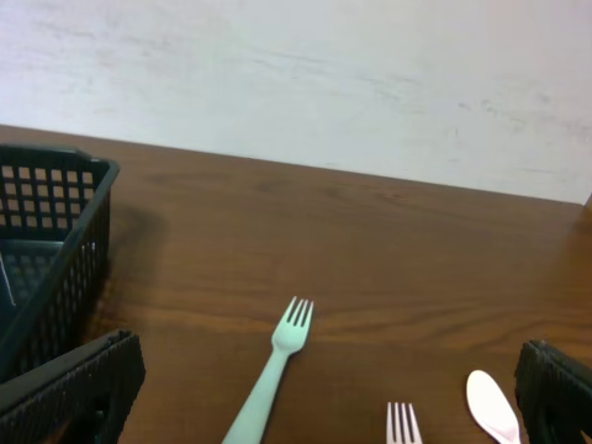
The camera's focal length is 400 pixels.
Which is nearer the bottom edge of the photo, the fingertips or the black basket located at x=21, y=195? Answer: The fingertips
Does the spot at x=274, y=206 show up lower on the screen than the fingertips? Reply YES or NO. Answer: NO
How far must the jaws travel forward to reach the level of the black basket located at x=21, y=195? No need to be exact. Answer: 24 cm
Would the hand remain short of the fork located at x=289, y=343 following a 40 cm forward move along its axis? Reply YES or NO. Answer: NO
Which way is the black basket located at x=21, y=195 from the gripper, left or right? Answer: Left
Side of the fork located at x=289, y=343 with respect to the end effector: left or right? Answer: Left
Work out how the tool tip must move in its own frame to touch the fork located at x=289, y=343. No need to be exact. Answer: 3 cm to the left, 15 cm down and 17 cm forward
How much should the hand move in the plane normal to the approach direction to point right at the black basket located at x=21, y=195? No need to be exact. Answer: 26 cm to the left and 5 cm down
